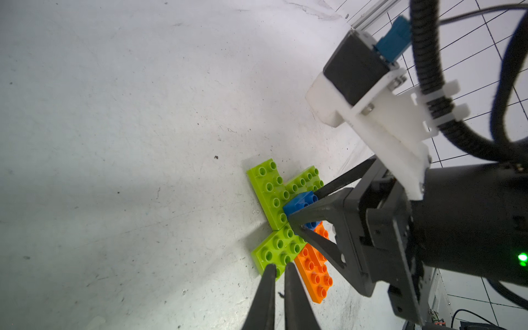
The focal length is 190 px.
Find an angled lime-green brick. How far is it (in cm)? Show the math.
Position in the image: (264, 178)
Endpoints: (259, 164), (285, 223)
Apparent size = √((285 - 259)² + (223 - 164)²) = 64 px
True size ≈ 6.0 cm
Distance = focal length × true size / apparent size = 190 × 6.0 / 64 = 17.8 cm
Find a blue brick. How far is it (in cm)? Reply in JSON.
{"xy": [305, 198], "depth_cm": 18.6}
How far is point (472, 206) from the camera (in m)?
0.090
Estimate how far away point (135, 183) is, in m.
0.131
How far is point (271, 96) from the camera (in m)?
0.254
